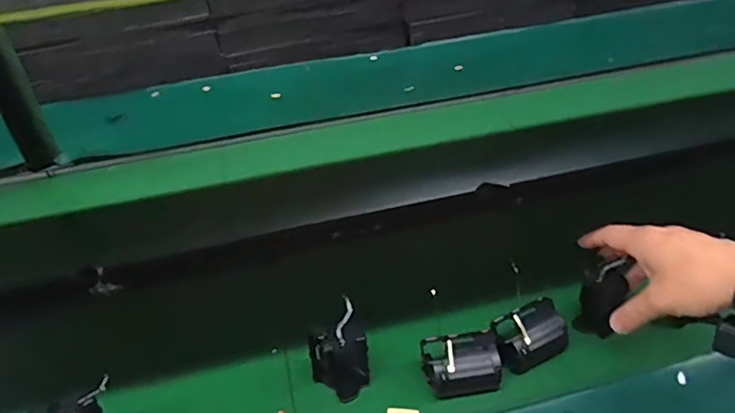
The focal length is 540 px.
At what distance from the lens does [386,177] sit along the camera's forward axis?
3.145 ft

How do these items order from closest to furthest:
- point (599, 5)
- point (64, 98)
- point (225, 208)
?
point (225, 208)
point (64, 98)
point (599, 5)

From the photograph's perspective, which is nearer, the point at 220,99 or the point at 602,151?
the point at 602,151

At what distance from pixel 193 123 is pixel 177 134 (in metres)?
0.045

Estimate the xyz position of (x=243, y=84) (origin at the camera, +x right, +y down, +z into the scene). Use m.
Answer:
(-0.285, -0.278, 1.235)

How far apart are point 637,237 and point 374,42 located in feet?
3.197

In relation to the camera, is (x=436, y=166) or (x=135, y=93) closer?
(x=436, y=166)

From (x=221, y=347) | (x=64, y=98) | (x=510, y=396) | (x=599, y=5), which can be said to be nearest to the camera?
(x=510, y=396)

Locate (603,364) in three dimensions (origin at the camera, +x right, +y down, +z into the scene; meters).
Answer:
(0.224, 0.150, 0.512)

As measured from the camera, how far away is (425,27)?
132.3 cm

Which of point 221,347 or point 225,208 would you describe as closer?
point 221,347

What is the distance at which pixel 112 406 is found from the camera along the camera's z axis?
1.714ft

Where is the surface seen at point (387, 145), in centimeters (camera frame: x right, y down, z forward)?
(3.5, -10.9, 95.7)

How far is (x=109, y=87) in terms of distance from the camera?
47.36 inches

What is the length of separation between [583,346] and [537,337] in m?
0.064

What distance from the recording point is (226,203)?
0.856 metres

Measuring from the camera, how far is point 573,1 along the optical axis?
4.438 feet

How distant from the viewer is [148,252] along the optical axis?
33.56 inches

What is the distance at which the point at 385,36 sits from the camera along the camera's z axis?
132.1cm

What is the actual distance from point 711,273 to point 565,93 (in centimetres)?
75.7

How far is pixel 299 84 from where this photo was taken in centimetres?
122.9

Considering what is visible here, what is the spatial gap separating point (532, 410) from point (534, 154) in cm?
55.4

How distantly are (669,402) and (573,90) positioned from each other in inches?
30.09
